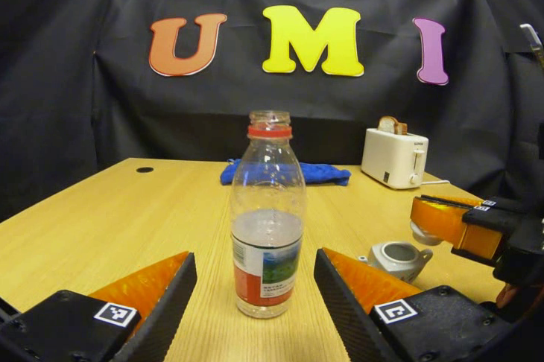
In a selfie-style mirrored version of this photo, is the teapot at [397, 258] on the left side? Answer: yes
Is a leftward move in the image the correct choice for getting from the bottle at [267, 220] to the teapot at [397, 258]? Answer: no
